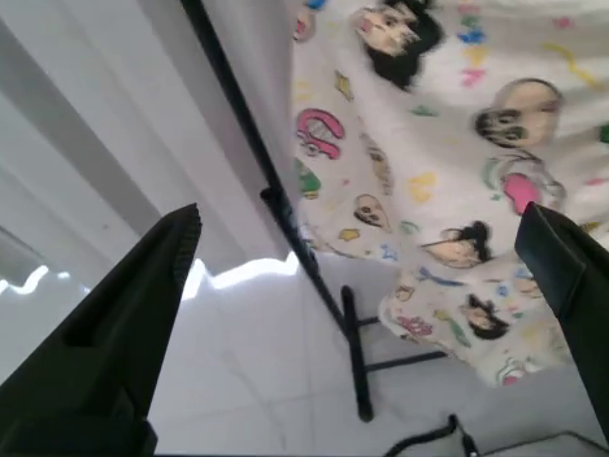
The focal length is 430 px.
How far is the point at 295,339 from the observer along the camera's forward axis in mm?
1301

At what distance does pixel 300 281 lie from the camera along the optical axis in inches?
54.92

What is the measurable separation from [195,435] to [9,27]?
1.09m

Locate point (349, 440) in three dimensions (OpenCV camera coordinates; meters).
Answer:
(0.122, 0.567, 1.119)

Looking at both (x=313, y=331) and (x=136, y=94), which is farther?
(x=313, y=331)

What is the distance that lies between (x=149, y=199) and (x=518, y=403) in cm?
116.7

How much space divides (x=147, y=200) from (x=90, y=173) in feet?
0.57

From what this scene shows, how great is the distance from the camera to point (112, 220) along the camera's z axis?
1.30 meters

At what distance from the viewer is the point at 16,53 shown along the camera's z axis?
886 mm

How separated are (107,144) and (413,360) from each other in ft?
3.30

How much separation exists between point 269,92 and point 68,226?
2.481ft

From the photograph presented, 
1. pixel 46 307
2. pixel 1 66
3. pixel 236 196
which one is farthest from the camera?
pixel 46 307

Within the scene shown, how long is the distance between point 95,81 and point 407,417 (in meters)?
1.12

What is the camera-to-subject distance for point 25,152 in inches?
42.19

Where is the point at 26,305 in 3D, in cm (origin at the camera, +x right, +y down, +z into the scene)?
(-101.9, 28.4, 159.1)

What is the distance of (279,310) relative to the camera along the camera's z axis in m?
1.36

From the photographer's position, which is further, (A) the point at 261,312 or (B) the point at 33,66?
(A) the point at 261,312

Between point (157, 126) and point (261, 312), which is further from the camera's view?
point (261, 312)

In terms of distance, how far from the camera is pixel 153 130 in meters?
1.06

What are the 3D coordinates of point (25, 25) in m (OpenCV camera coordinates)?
(-0.539, -0.394, 0.837)

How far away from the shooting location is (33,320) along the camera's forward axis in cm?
155.5

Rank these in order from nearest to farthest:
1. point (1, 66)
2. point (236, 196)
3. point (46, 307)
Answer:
point (1, 66) → point (236, 196) → point (46, 307)

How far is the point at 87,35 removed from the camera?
2.819 ft
